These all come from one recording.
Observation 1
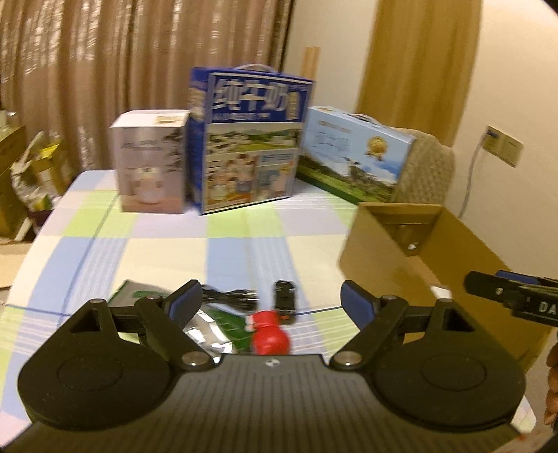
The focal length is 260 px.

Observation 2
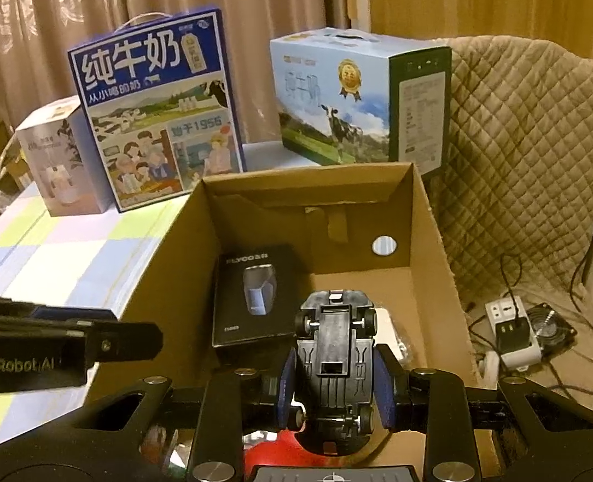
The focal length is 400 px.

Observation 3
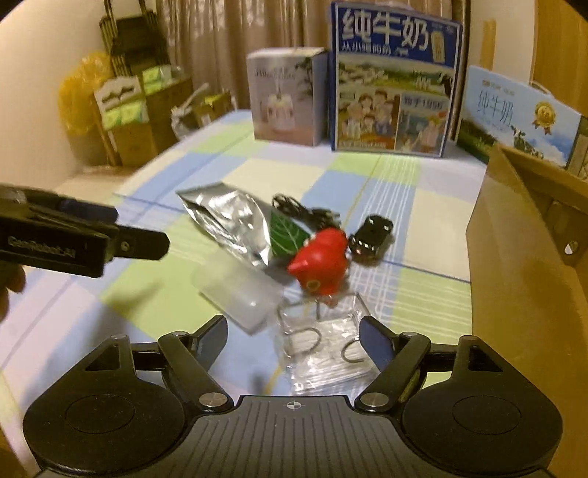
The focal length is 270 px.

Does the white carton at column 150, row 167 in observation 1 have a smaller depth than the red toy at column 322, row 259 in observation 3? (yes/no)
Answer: no
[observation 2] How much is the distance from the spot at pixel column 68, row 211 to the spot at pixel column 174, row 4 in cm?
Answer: 108.6 centimeters
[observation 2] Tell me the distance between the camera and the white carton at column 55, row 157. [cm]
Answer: 57.7 centimeters
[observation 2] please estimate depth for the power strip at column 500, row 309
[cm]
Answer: 67.5 centimeters
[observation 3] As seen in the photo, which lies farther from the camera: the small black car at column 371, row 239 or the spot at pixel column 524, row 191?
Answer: the small black car at column 371, row 239
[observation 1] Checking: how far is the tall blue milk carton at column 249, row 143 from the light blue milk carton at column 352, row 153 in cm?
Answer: 26.2 centimeters
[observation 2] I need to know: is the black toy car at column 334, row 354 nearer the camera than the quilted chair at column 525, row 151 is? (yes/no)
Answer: yes
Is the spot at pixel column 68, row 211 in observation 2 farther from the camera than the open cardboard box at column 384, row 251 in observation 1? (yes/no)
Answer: yes
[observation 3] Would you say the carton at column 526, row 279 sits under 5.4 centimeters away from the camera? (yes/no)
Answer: no
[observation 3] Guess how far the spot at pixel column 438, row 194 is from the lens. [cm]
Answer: 37.0 centimeters
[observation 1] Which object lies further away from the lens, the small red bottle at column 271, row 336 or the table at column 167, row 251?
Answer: the table
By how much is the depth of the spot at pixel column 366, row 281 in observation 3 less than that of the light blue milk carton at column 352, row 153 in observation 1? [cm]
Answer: 32.6 centimeters
